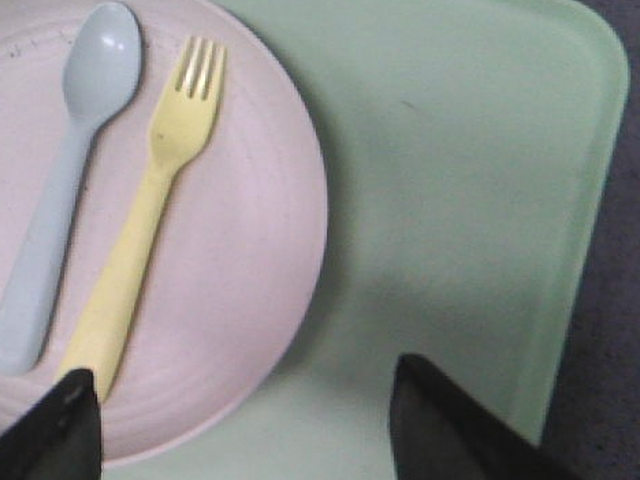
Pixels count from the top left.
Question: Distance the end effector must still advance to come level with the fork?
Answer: It's 18.8 cm.

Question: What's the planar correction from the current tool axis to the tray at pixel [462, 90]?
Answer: 9.2 cm right and 2.4 cm up.

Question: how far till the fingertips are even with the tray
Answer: Roughly 19.9 cm.

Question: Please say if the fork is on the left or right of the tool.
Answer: Left.

